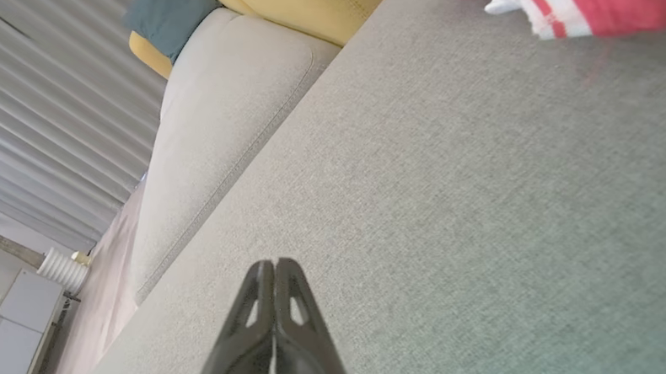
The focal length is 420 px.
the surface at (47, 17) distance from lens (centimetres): 311.4
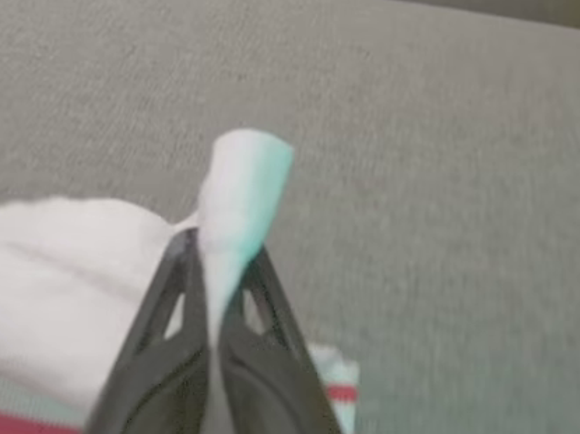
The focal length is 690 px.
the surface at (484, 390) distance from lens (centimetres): 17.7
